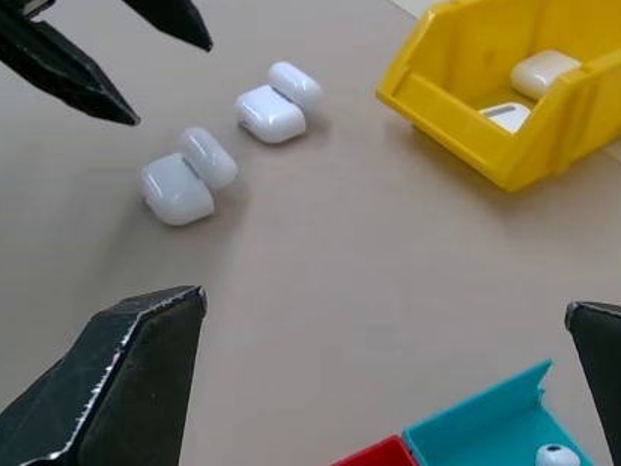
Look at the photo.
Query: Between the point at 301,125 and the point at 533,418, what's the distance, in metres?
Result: Best guess: 0.234 m.
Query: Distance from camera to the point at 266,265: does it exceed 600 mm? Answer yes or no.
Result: No
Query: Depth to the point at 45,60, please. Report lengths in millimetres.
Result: It's roughly 259 mm from the lens.
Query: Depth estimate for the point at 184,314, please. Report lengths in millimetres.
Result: The depth is 90 mm.
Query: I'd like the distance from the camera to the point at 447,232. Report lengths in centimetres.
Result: Its depth is about 32.5 cm.
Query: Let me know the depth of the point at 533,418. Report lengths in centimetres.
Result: Its depth is about 23.2 cm.
